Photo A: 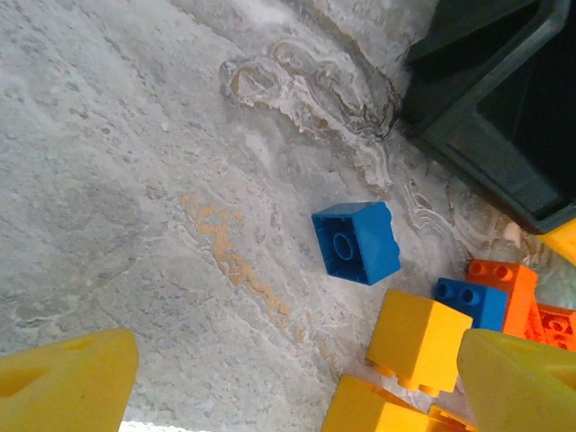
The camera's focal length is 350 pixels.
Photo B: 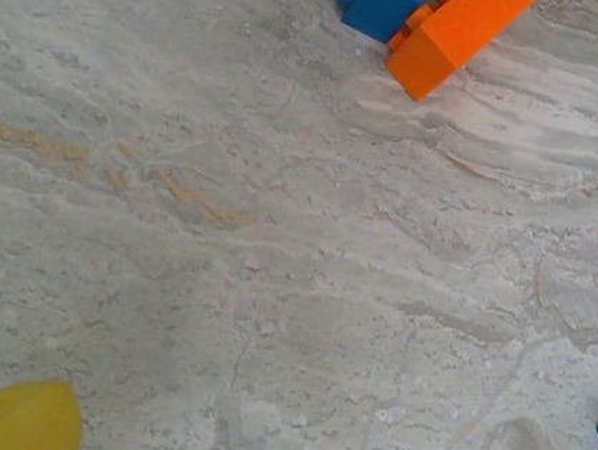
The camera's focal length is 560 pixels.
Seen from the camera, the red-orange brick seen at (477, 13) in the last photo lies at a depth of 180 mm.
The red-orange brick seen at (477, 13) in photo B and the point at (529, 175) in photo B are 69 mm apart.
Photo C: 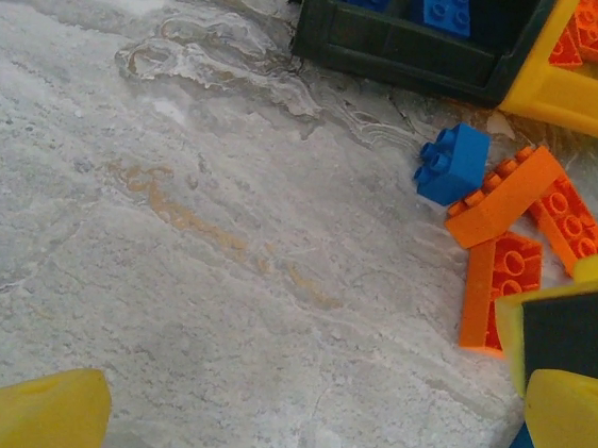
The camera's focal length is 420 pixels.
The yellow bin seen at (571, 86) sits 229 mm from the camera.
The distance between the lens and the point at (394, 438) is 192 mm.
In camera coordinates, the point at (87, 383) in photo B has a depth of 167 mm.
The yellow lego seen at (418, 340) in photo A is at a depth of 164 mm.
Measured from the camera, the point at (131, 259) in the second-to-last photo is 174 mm away.
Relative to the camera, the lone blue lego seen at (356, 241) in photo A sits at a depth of 153 mm.
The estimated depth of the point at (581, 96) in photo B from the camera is 226 mm.
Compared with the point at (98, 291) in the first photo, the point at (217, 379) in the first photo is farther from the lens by 21 mm.
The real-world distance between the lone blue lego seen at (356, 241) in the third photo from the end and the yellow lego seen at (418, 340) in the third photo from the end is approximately 58 mm.
